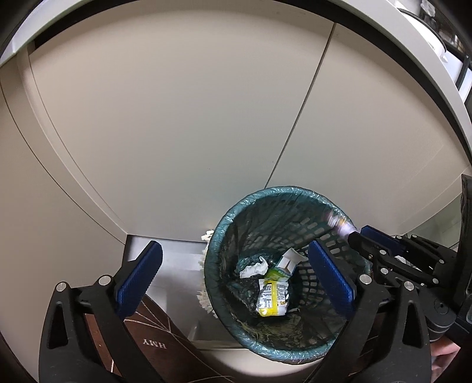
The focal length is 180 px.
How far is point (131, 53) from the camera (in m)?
0.121
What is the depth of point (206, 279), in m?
0.200
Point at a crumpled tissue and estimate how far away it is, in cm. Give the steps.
Location: (254, 267)
Edge pixels: (244, 278), (267, 262)
Size in the image = sqrt((267 - 244)^2 + (278 - 262)^2) = 28 px
True size: about 7.2 cm
Depth = focal length * true size / size in the image = 180 * 7.2 / 28 = 46.3 cm
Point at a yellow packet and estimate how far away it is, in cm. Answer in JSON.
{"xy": [273, 298], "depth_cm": 38.4}
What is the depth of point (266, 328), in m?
0.303
